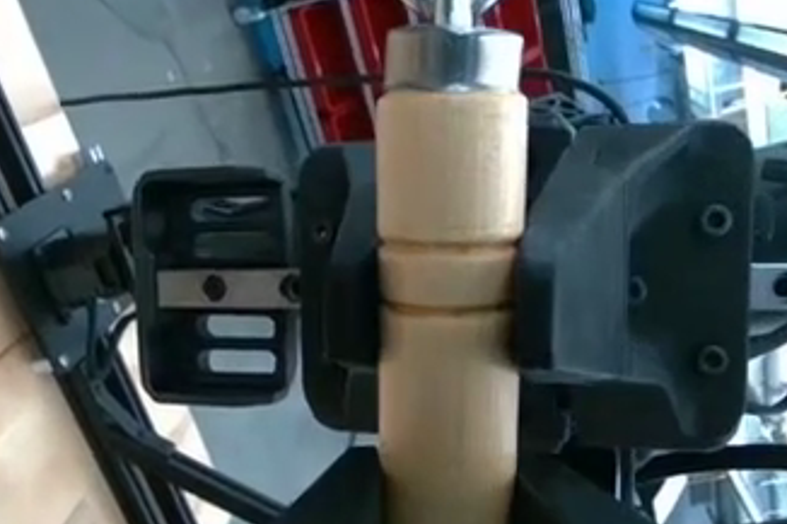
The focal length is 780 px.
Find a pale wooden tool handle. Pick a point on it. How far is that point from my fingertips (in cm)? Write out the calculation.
Where the fingertips would meet: at (448, 491), depth: about 11.0 cm
Pale wooden tool handle: at (452, 134), depth: about 8.7 cm
Forward = object depth - fingertip depth = 8.7 - 11.0 = -2.3 cm
Right of the fingertips: about -0.2 cm
Down from the fingertips: about -4.4 cm
Total distance = sqrt(forward^2 + right^2 + down^2) = sqrt((-2.3)^2 + (-0.2)^2 + (-4.4)^2) = 5.0 cm
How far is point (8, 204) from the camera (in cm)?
59.4
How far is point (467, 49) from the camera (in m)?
0.086
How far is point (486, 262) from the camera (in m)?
0.090
